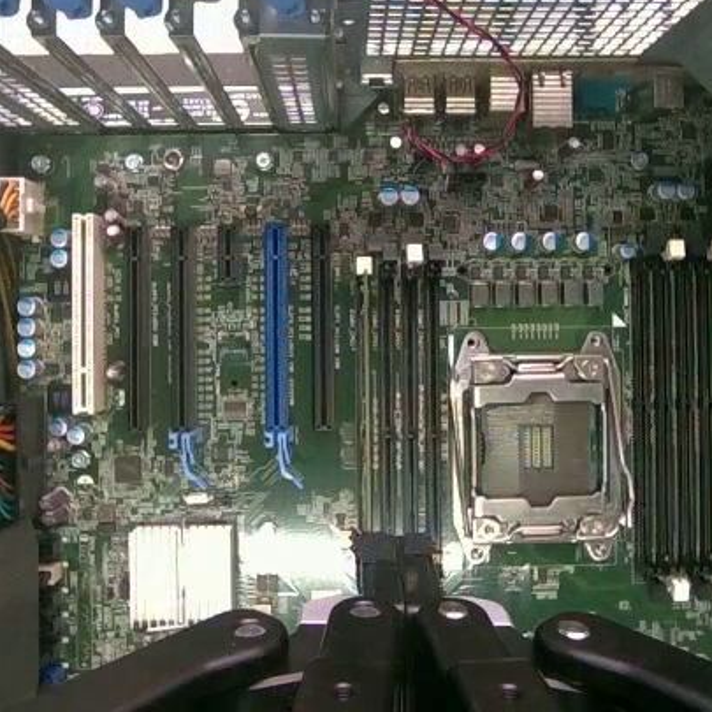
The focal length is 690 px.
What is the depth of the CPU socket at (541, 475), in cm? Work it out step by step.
True span ≈ 8.4 cm
Endpoints: (540, 355), (542, 543)
Span in the image = √((542 − 540)² + (543 − 355)²) = 188 px
Depth = focal length × true span / span in the image = 690 × 8.4 / 188 = 30.8 cm
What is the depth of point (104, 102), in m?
0.27
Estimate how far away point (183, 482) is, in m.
0.31
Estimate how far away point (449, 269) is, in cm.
31.5
